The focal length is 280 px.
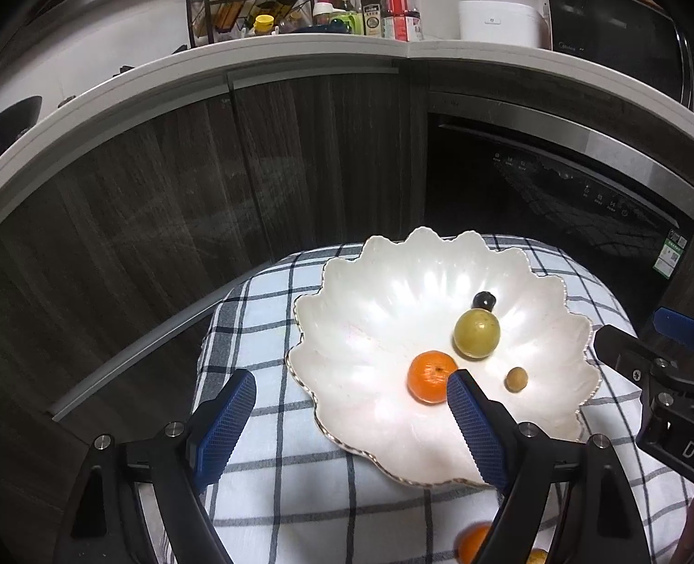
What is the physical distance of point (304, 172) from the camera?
467mm

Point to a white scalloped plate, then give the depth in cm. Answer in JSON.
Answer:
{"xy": [377, 306], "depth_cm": 31.2}

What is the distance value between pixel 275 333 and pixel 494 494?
0.915ft

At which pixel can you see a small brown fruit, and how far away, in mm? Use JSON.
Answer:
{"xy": [516, 380], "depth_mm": 214}

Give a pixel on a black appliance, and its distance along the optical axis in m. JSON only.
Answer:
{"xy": [561, 192], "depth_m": 0.384}

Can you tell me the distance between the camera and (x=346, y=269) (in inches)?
11.91

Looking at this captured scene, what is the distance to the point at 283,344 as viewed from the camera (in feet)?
0.980

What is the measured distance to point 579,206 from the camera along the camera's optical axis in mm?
365

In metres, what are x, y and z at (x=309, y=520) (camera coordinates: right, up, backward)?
(-0.031, -0.185, -0.160)

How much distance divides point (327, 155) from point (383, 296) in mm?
306

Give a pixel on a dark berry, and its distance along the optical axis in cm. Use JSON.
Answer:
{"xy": [484, 300], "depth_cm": 28.8}

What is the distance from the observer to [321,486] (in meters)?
0.183

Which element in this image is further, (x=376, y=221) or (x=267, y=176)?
(x=376, y=221)

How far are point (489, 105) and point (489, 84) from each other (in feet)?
0.149

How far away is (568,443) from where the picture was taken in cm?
5.6

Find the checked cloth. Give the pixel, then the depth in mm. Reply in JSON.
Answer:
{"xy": [272, 315], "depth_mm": 334}

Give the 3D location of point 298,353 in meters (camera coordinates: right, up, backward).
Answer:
(-0.039, -0.057, -0.219)

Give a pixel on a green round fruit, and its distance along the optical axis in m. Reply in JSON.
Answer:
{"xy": [476, 332], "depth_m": 0.239}

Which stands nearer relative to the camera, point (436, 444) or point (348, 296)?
point (436, 444)

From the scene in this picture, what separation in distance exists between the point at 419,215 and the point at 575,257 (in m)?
0.406

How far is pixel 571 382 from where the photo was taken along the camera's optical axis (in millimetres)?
182

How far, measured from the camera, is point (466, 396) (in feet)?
0.296

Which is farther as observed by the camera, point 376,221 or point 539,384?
point 376,221
